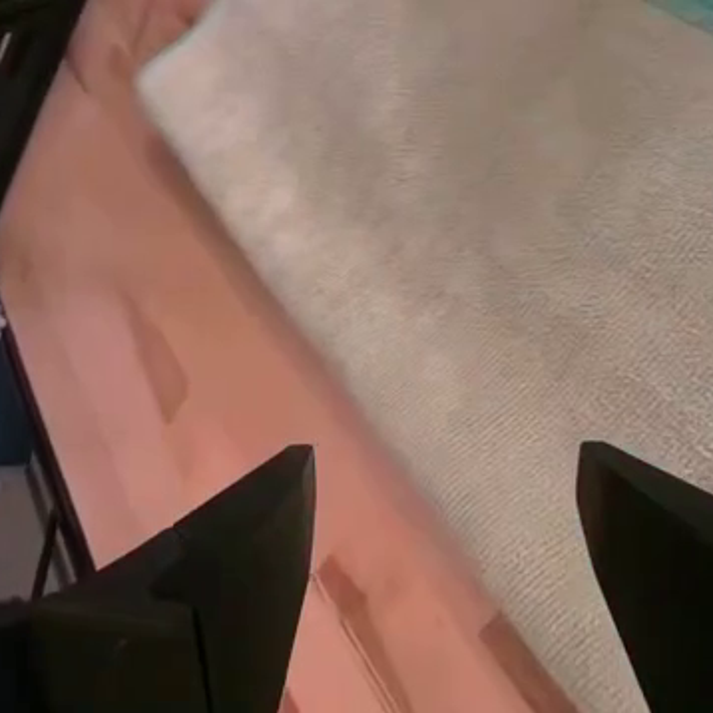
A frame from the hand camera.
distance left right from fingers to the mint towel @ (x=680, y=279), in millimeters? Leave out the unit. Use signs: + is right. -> 71
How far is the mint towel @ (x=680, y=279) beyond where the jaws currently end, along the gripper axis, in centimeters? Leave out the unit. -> 8.5
